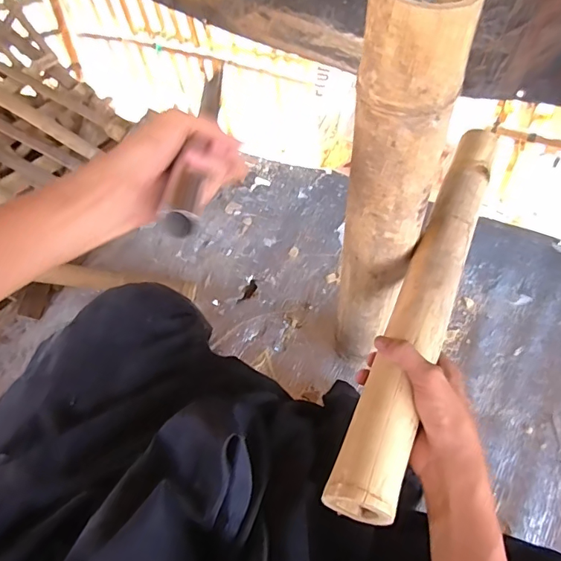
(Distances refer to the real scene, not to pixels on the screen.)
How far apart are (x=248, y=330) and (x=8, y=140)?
65.3 centimetres

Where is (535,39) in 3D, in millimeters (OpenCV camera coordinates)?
(562, -531, 1043)

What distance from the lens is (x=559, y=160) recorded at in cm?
137.5

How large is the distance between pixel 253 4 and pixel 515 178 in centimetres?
97.0

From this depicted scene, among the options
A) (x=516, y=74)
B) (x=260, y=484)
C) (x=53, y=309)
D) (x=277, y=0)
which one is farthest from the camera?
(x=277, y=0)

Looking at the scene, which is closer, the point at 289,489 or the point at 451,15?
the point at 451,15

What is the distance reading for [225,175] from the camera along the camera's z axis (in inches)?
17.22

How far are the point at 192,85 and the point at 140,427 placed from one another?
1.738 meters

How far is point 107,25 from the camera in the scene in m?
2.021

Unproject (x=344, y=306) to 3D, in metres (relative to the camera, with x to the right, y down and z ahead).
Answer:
(0.088, 0.036, 0.647)

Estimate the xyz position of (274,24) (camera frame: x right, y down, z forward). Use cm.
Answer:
(-1.8, -73.7, 135.8)

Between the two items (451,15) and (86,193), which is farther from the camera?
(86,193)

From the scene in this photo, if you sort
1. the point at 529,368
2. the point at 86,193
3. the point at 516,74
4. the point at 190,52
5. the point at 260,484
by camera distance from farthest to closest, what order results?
the point at 190,52 → the point at 516,74 → the point at 529,368 → the point at 260,484 → the point at 86,193

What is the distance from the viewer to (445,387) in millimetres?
409

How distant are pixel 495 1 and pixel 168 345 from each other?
3.114 ft

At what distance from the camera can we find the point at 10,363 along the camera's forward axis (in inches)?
30.23

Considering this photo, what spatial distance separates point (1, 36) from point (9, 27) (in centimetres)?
2.7

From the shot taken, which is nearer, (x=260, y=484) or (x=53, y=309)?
(x=260, y=484)

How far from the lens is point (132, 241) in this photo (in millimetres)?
935

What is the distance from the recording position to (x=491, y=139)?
631 mm

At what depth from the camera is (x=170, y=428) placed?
0.473 meters

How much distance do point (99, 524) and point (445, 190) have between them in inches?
20.46

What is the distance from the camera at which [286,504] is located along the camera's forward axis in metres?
0.439
